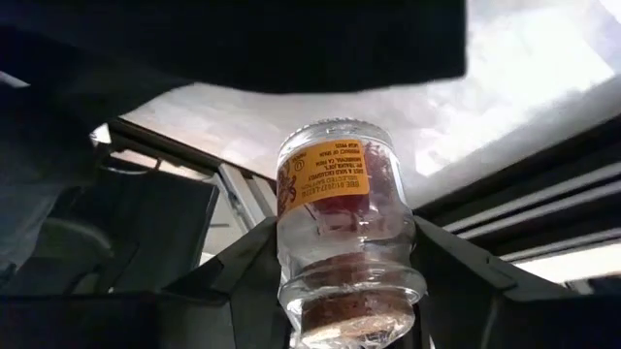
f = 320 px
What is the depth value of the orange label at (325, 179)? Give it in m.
0.087 m
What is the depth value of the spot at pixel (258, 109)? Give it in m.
0.128 m
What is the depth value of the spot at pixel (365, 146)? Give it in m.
0.093 m
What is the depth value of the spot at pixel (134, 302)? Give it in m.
0.035 m
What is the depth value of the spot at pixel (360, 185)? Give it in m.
0.086 m
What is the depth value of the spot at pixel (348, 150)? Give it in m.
0.091 m
